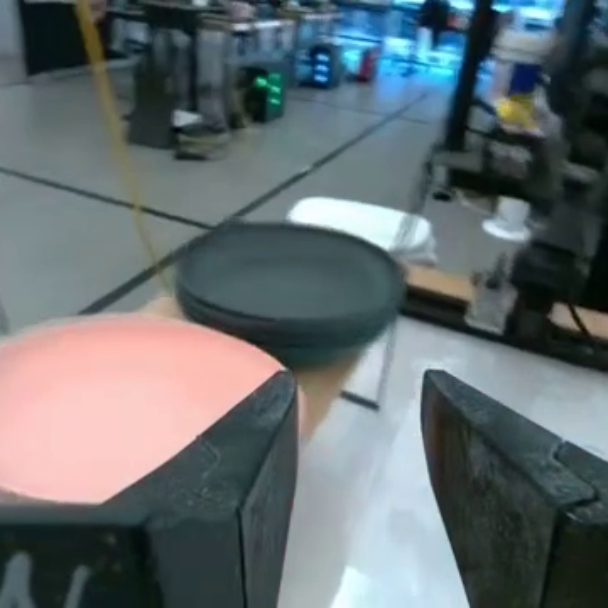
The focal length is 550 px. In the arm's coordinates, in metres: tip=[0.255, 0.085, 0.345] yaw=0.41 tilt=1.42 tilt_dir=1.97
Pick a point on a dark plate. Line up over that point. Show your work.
Dark plate: at (291, 291)
Where the gripper would land: below the picture
Gap right in the picture ≈ -0.016 m
Gap up in the picture ≈ 0.343 m
Picture right, in the arm's axes = (cos(yaw), sin(yaw)) = (cos(0.41), sin(0.41)) = (0.917, 0.399)
Picture up, in the arm's axes = (-sin(yaw), cos(yaw)) = (-0.399, 0.917)
Move = gap right × picture right + gap up × picture up = -0.016 × (0.917, 0.399) + 0.343 × (-0.399, 0.917) = (-0.152, 0.308) m
Target = tip + move = (0.255, 0.085) + (-0.152, 0.308) = (0.103, 0.393) m
Length of the move = √((-0.152)² + 0.308²) = 0.343 m
Lined up to begin with (within 0.02 m)? 0.343 ≥ 0.02, so no
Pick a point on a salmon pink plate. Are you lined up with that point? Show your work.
Salmon pink plate: at (97, 406)
Where the gripper would land: below the picture
Gap right in the picture ≈ -0.140 m
Gap up in the picture ≈ 0.205 m
Picture right, in the arm's axes = (cos(yaw), sin(yaw)) = (cos(0.41), sin(0.41)) = (0.917, 0.399)
Picture up, in the arm's axes = (-sin(yaw), cos(yaw)) = (-0.399, 0.917)
Move = gap right × picture right + gap up × picture up = -0.140 × (0.917, 0.399) + 0.205 × (-0.399, 0.917) = (-0.210, 0.132) m
Target = tip + move = (0.255, 0.085) + (-0.210, 0.132) = (0.045, 0.217) m
Length of the move = √((-0.210)² + 0.132²) = 0.248 m
Lined up (within 0.02 m)? 0.248 ≥ 0.02, so no
